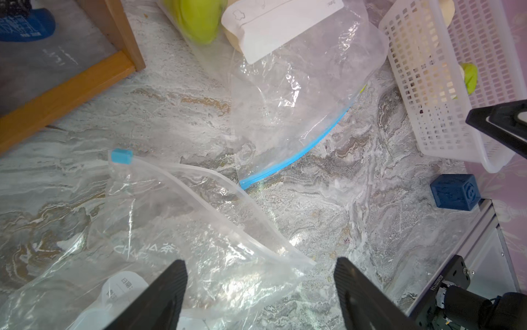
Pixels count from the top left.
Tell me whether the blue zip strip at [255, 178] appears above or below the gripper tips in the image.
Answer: The blue zip strip at [255, 178] appears above the gripper tips in the image.
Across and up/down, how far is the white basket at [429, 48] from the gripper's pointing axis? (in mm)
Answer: Move the gripper 278 mm to the right and 106 mm up.
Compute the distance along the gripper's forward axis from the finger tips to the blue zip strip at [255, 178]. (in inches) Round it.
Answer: 6 in in the pointing direction.
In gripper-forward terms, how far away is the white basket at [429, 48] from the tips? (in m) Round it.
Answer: Around 0.29 m to go.
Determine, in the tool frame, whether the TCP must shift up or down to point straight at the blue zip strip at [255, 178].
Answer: Move down.
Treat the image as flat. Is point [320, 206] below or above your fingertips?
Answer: Point [320, 206] appears above the fingertips in the image.
